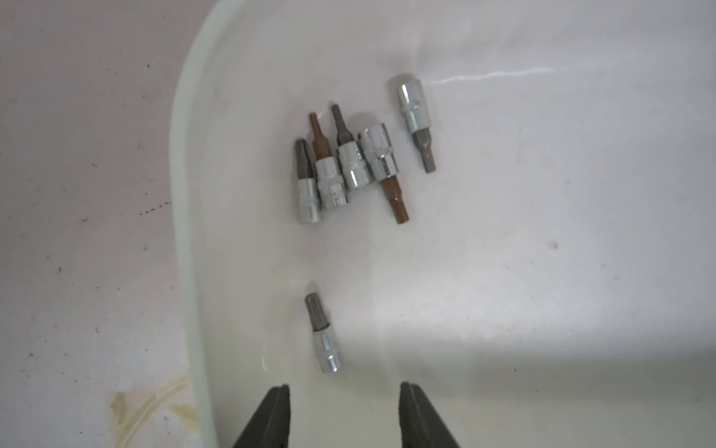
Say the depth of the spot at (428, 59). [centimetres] 12.1 centimetres.
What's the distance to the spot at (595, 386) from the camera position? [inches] 5.4 inches.
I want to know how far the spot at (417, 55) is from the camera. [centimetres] 11.9 centimetres.
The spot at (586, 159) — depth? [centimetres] 12.8 centimetres.
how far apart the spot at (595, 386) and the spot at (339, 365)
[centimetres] 11.1 centimetres.
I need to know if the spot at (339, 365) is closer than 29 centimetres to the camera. Yes.
